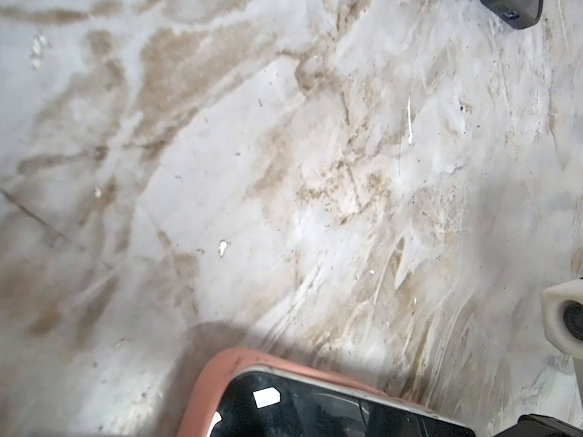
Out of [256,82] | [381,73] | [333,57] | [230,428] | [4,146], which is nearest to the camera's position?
[4,146]

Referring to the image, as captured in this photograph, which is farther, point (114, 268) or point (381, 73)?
point (381, 73)

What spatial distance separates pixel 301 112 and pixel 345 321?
7.4 cm

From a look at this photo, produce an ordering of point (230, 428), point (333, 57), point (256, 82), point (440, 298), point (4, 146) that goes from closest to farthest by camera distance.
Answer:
point (4, 146), point (230, 428), point (256, 82), point (333, 57), point (440, 298)

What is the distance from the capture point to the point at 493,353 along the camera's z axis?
265mm

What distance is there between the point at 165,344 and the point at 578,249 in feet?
1.528

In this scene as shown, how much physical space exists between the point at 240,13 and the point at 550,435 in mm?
227

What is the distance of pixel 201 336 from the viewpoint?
0.325 feet

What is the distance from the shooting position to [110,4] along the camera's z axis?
0.085 m

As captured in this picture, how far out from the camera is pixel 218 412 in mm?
88

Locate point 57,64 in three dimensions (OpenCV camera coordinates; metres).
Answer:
(-0.049, -0.029, 0.076)

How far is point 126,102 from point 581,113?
438 millimetres

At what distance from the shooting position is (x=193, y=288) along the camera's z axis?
3.84 inches

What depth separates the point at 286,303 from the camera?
123 mm

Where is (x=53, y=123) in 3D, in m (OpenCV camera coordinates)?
(-0.050, -0.018, 0.075)

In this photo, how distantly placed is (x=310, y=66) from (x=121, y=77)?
2.58 inches

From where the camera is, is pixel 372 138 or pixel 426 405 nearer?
pixel 372 138

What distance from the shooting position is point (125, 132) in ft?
0.281

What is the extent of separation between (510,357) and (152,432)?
0.285 metres

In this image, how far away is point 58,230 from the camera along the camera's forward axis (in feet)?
0.244

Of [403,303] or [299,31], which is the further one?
[403,303]

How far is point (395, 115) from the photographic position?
16.9cm

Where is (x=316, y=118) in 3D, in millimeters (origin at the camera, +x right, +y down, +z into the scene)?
(7, -30, 134)
